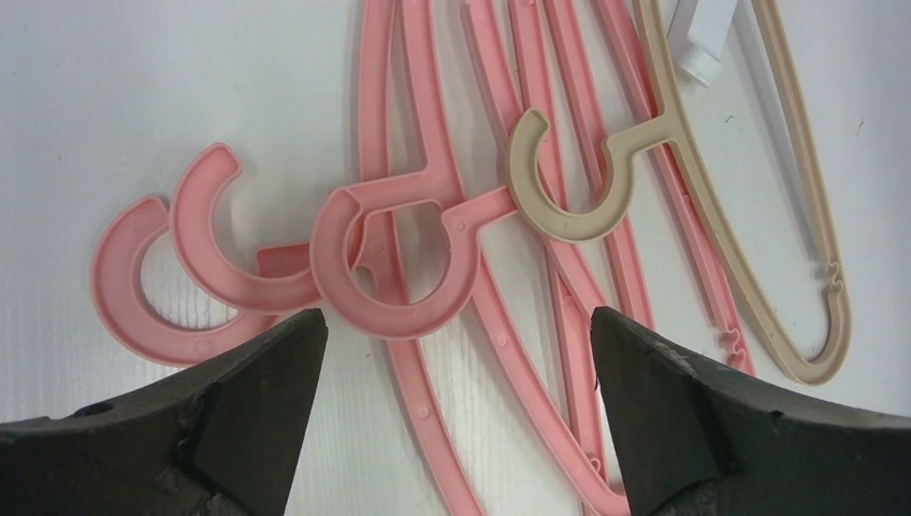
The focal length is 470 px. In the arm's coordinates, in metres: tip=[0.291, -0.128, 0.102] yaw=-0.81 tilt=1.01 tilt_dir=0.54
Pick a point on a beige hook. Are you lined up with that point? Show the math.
Beige hook: pixel (567, 226)
Going straight down, the gripper lands at: (411, 313)
Offset right in the picture ≈ 0.085 m
Offset up in the picture ≈ 0.044 m
Picture right, in the arm's axes = (cos(yaw), sin(yaw)) = (cos(-0.81), sin(-0.81)) = (0.689, -0.724)
Picture up, in the arm's axes = (-sin(yaw), cos(yaw)) = (0.724, 0.689)
Move = offset right × picture right + offset up × picture up = 0.085 × (0.689, -0.724) + 0.044 × (0.724, 0.689) = (0.090, -0.031) m
Goal = tip + move = (0.291, -0.128) + (0.090, -0.031) = (0.381, -0.159) m
Length of the move = √(0.090² + (-0.031)²) = 0.095 m
Lined up (within 0.02 m)? 0.095 ≥ 0.02, so no
